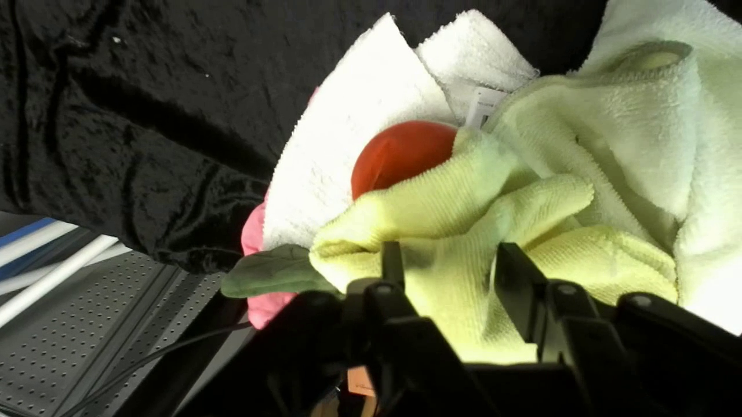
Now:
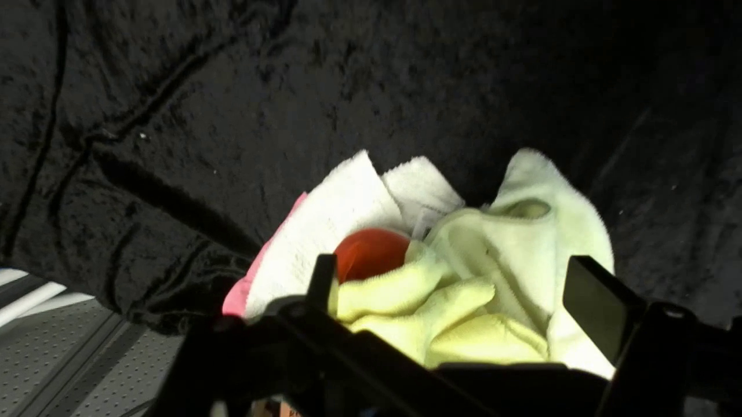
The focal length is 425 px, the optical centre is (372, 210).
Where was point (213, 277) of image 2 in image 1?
[232, 207]
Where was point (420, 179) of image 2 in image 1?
[471, 44]
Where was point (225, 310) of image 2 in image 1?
[244, 243]
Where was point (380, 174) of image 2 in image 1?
[413, 46]
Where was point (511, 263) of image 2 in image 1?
[617, 147]
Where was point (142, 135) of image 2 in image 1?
[116, 39]
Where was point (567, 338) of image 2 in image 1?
[711, 252]
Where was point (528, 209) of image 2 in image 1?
[647, 62]
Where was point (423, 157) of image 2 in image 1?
[473, 12]
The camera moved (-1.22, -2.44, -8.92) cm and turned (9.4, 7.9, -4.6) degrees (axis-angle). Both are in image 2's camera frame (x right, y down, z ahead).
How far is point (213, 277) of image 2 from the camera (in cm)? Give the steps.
Same point in image 1: (232, 207)
Lens distortion: small
Without the rotation = (232, 207) rotated by (-9.4, -7.9, 4.6) degrees = (159, 265)
Parallax in x = 159 - 213 = -54 px
Pixels from centre = 159 - 372 = -213 px
Depth = (focal length * move right - pixels from centre * move ahead) / parallax = (425 * (-1.22) - (-213) * (-8.92)) / (-54) = (-518.5 - 1899.96) / (-54) = -2418.46 / (-54) = 44.8 cm
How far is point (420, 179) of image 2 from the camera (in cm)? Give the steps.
Same point in image 1: (471, 44)
Lens distortion: small
Without the rotation = (471, 44) rotated by (-9.4, -7.9, 4.6) degrees = (417, 128)
Parallax in y = 128 - 179 = -51 px
Pixels from centre = 128 - 210 = -82 px
Depth = (focal length * move down - pixels from centre * move ahead) / parallax = (425 * (-2.44) - (-82) * (-8.92)) / (-51) = (-1037 - 731.44) / (-51) = -1768.44 / (-51) = 34.7 cm
